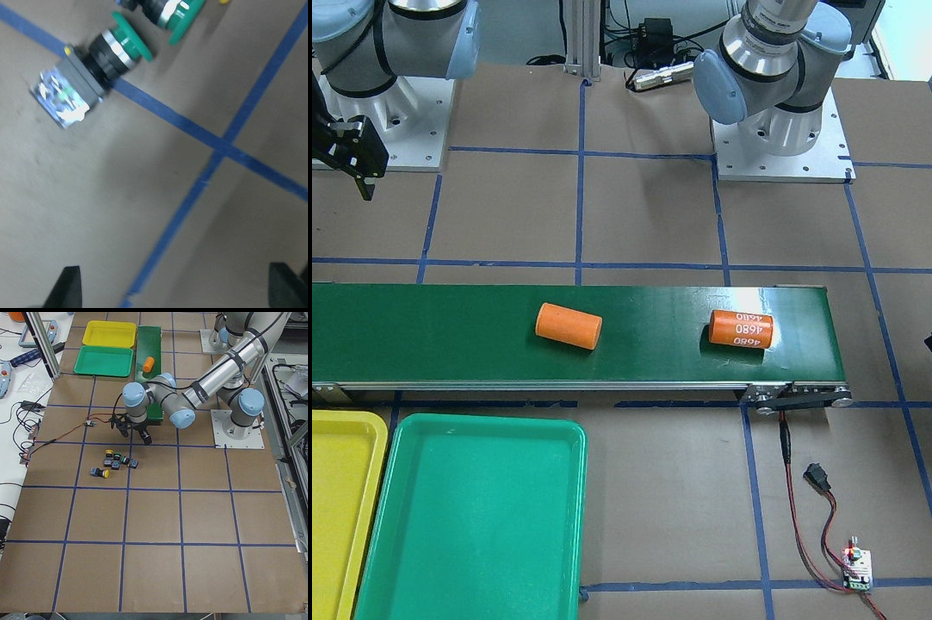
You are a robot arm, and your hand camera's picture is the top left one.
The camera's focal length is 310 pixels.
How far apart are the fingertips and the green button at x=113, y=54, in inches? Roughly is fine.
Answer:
6 inches.
